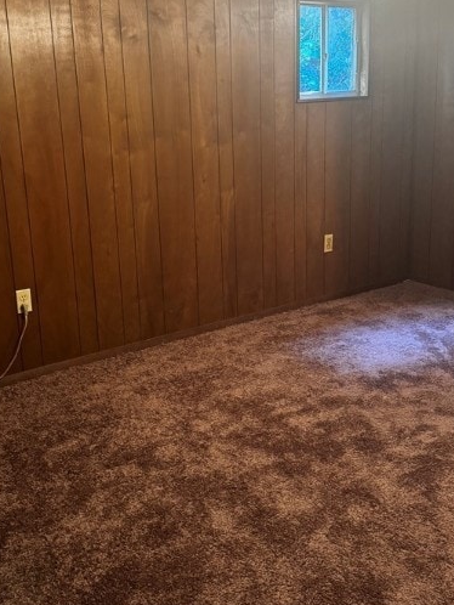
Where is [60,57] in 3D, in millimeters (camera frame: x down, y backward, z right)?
(-1174, -2870, -802)

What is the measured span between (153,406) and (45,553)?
0.97 m

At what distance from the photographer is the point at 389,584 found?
1.85 meters

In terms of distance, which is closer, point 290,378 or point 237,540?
point 237,540

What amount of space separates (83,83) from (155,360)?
1483mm

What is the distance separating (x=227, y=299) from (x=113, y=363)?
85cm

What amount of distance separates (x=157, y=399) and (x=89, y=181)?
3.74 feet

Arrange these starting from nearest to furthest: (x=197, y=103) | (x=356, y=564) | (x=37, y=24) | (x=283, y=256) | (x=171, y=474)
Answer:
(x=356, y=564)
(x=171, y=474)
(x=37, y=24)
(x=197, y=103)
(x=283, y=256)

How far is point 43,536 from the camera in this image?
205 cm

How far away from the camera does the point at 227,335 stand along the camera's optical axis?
3695mm

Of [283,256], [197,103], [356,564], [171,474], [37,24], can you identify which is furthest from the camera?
[283,256]

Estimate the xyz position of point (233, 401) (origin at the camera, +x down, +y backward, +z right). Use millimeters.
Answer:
(447, -2895, 28)

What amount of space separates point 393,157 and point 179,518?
309 centimetres

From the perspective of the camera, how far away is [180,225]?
3492 mm

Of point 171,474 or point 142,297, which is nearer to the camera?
point 171,474

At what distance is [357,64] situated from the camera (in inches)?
159

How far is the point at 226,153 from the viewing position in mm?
3550

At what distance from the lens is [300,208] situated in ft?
13.0

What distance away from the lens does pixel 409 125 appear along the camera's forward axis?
4.32 m

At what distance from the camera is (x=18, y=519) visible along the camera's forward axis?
2132 mm

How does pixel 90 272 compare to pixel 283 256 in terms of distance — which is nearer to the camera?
pixel 90 272

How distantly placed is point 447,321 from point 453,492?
1.79 metres

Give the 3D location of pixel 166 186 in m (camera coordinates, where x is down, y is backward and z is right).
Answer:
(-0.64, -3.38, -0.33)
